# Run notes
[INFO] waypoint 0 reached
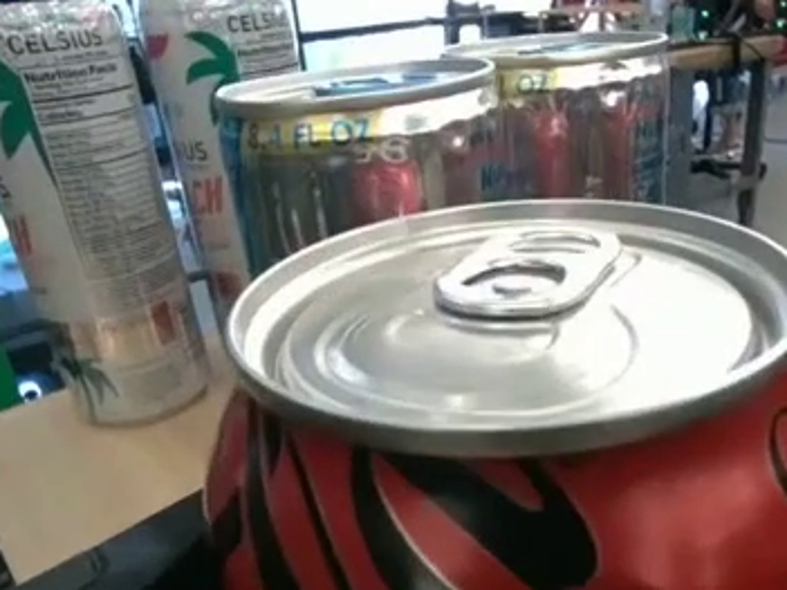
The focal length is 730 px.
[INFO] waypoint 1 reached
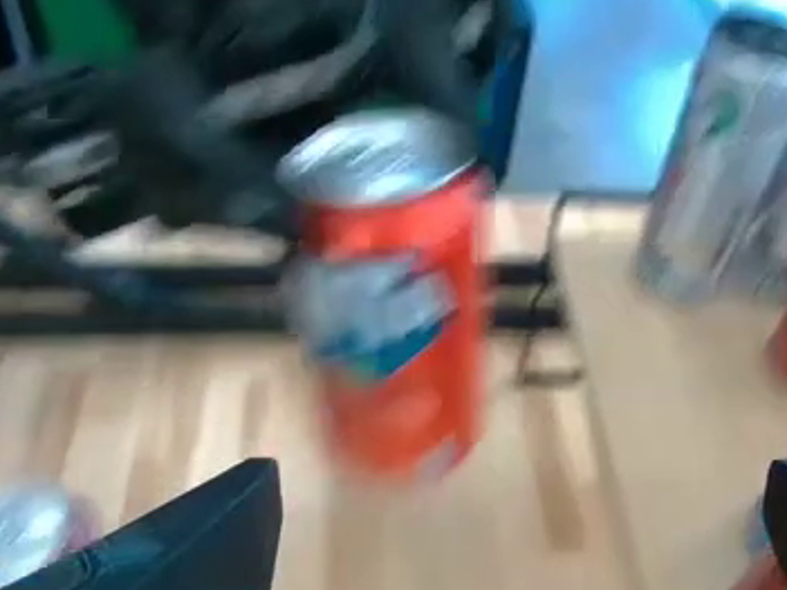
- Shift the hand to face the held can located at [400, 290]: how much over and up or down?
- left: 0.033m, up: 0.002m
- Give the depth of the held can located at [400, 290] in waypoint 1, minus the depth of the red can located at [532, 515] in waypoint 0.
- 0.160m
